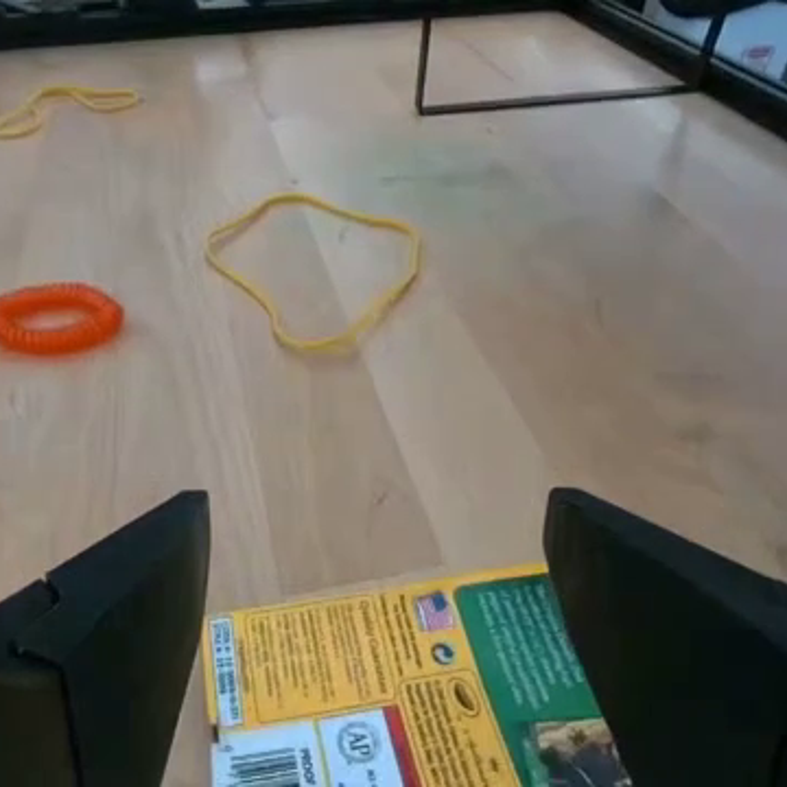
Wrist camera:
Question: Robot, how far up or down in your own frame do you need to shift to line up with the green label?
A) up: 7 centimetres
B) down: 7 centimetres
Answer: B

